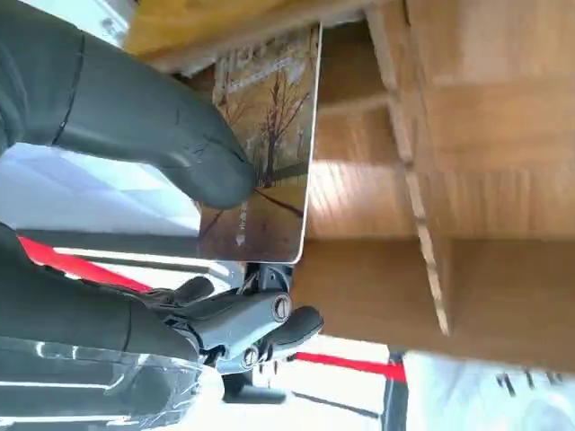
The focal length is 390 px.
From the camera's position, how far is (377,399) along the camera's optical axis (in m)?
3.060

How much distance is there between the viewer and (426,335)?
228 mm

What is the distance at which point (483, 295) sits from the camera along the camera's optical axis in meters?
0.224

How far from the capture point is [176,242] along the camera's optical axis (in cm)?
334.0

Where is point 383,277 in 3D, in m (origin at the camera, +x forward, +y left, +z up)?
(0.255, -0.061, -0.040)

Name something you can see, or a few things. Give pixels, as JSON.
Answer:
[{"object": "picture-printed card", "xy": [269, 145]}]

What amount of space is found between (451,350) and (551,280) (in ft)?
0.206

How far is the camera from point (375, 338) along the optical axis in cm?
24.1

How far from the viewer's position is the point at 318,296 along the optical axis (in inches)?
10.60

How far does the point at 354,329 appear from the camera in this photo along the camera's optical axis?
24.9 cm

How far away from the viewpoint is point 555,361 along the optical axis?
0.647 feet

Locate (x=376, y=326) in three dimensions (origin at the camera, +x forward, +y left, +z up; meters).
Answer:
(0.243, -0.054, -0.068)
